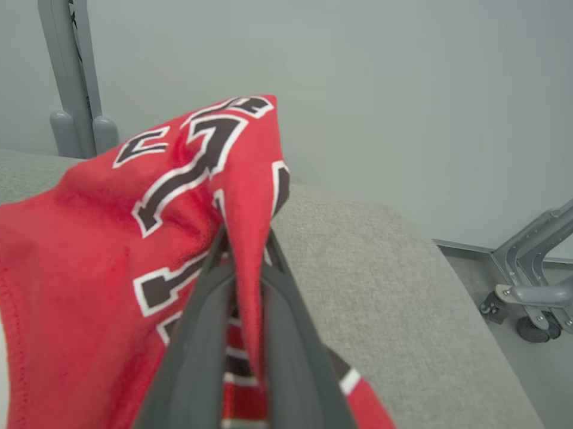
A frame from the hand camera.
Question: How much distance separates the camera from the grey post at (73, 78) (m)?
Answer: It's about 0.400 m away.

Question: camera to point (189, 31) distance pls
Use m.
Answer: The camera is 0.381 m from point (189, 31).

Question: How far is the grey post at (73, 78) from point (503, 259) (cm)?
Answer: I'd say 97.5 cm.

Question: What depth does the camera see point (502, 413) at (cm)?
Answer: Roughly 19.4 cm.

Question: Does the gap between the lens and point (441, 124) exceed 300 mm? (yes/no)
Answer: yes

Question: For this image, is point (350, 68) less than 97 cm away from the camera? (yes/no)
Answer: yes

